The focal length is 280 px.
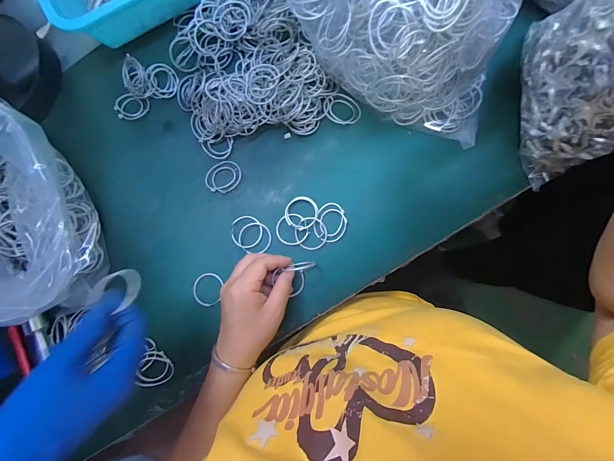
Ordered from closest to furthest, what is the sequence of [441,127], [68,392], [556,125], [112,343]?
[68,392]
[112,343]
[556,125]
[441,127]

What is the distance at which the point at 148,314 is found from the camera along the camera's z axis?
1.221 ft

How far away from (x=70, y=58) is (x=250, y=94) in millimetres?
310

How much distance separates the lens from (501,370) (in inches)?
7.06

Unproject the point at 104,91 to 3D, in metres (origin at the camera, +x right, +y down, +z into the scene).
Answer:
(-0.283, -0.193, 0.393)

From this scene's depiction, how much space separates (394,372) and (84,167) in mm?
444

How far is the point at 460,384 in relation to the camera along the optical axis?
0.18 metres

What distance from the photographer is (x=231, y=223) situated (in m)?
0.36

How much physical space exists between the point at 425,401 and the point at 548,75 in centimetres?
32.6

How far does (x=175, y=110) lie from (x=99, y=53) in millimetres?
136

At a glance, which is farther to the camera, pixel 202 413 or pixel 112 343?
pixel 202 413

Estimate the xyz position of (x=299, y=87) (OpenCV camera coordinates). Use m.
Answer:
(-0.008, -0.165, 0.326)

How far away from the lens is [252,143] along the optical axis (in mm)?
373

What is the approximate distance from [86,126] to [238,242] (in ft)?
0.91

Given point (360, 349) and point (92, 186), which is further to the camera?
point (92, 186)

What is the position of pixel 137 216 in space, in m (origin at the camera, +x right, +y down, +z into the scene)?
(-0.225, -0.019, 0.374)

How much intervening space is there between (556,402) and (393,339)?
0.358 feet

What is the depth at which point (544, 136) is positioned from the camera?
11.77 inches

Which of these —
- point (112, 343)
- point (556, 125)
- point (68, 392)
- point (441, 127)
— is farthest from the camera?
point (441, 127)

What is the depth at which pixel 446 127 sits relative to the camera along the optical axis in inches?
13.60

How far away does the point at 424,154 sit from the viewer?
358 millimetres

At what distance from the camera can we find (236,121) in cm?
34.6
